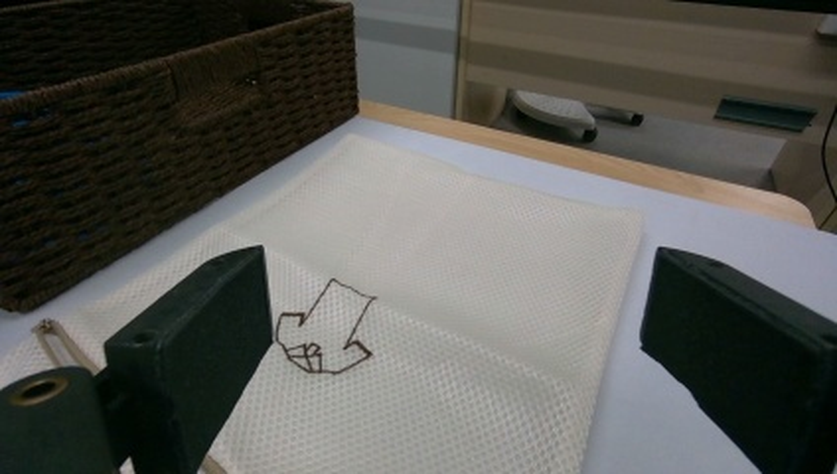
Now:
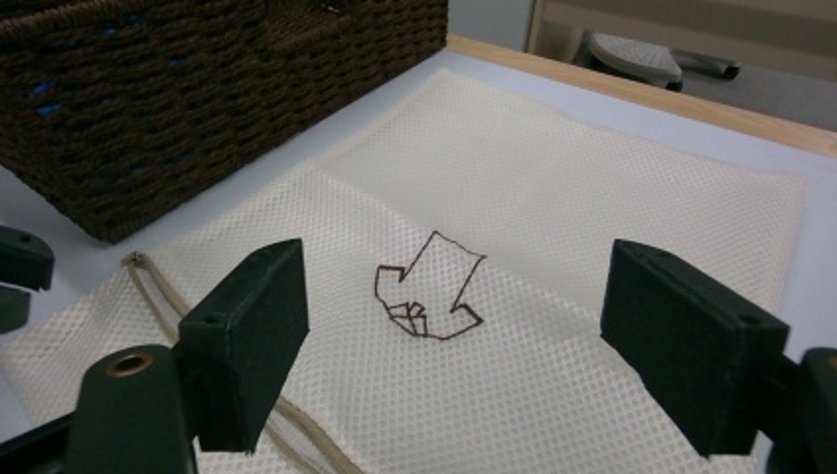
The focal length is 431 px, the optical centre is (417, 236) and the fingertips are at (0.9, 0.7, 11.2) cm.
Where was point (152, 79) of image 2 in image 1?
[66, 160]
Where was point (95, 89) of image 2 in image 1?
[7, 172]
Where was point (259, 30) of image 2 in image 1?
[172, 112]
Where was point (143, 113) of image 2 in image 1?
[56, 191]
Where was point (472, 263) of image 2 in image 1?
[364, 304]
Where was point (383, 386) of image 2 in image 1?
[278, 418]
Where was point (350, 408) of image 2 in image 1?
[245, 440]
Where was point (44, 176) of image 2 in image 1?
out of view
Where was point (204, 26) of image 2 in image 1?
[116, 112]
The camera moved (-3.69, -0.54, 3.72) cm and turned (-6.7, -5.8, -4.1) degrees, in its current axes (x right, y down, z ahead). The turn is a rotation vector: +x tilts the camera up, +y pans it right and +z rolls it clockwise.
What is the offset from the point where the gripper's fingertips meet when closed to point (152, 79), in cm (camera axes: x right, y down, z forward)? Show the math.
Match in image 1: (66, 160)
Lens distortion: small, but there's too little parallax to triangulate reliably
Depth by eye ≈ 23.3 cm
Right of the camera ≈ -14.5 cm
Down from the camera ≈ -8.6 cm
Offset = (right, down, depth) - fingertips = (-14.5, -8.6, 23.3) - (0.9, 0.7, 11.2) = (-15.4, -9.3, 12.1) cm
Between the fingers? no
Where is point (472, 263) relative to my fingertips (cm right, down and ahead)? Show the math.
Match in image 1: (364, 304)
Lens distortion: small
With the camera's turn undone = (364, 304) rotated by (6.7, 5.8, 4.1) degrees = (405, 250)
Disparity in x = 405 - 472 = -67 px
Pixels from centre = 405 - 417 = -12 px
Depth = (focal length * move right - pixels from centre * move ahead) / disparity = (431 * (-3.69) - (-12) * 3.72) / (-67) = (-1590.39 - (-44.64)) / (-67) = -1545.75 / (-67) = 23.1 cm
Right of the camera = (x - centre x) * depth / focal length = (472 - 417) * 23.1 / 431 = 2.9 cm
Down from the camera = (y - centre y) * depth / focal length = (263 - 236) * 23.1 / 431 = 1.4 cm
Offset = (right, down, depth) - fingertips = (2.9, 1.4, 23.1) - (0.9, 0.7, 11.2) = (2.0, 0.7, 11.9) cm
Between the fingers? no
